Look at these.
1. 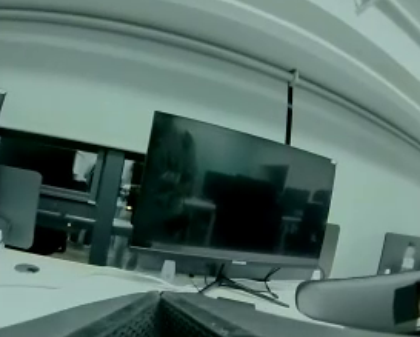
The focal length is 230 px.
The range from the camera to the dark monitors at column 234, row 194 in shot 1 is 618 mm.
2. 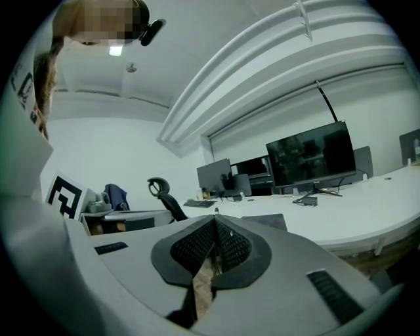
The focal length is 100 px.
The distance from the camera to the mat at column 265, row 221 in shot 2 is 454 mm.
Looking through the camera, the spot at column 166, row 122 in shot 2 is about 1385 mm away.
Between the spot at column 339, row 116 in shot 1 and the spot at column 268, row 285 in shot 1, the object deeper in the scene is the spot at column 339, row 116 in shot 1.
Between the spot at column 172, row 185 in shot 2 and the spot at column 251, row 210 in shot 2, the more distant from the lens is the spot at column 172, row 185 in shot 2.
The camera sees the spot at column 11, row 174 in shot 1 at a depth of 508 mm.
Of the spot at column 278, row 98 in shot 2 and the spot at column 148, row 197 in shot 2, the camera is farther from the spot at column 148, row 197 in shot 2.
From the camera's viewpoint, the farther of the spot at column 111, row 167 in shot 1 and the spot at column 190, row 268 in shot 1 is the spot at column 111, row 167 in shot 1.
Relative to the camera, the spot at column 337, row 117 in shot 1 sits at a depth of 1386 mm.
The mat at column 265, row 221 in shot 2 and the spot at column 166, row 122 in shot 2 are 1712 mm apart.
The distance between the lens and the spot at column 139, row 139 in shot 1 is 942 mm.
